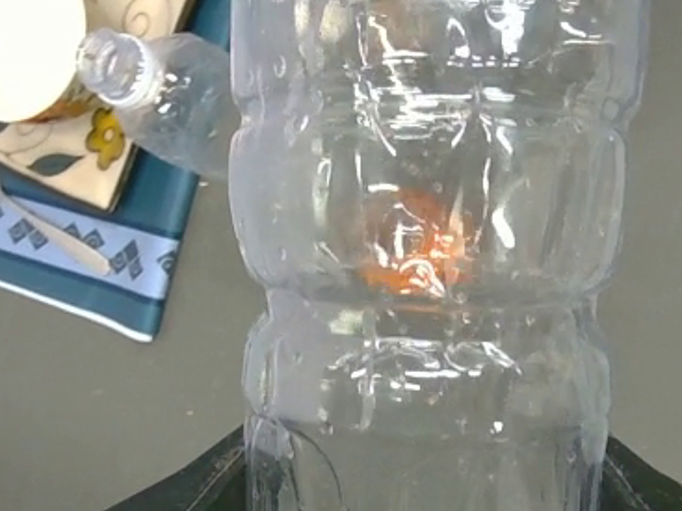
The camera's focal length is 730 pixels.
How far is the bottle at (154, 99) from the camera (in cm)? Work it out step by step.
Real size ≈ 5.3 cm
Endpoints: (146, 149), (166, 37)
Apparent size = √((166 - 146)² + (149 - 37)²) = 114 px
Distance = focal length × real size / apparent size = 730 × 5.3 / 114 = 33.9 cm
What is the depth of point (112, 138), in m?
0.542
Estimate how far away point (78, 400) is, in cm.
56.9
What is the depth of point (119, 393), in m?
0.557
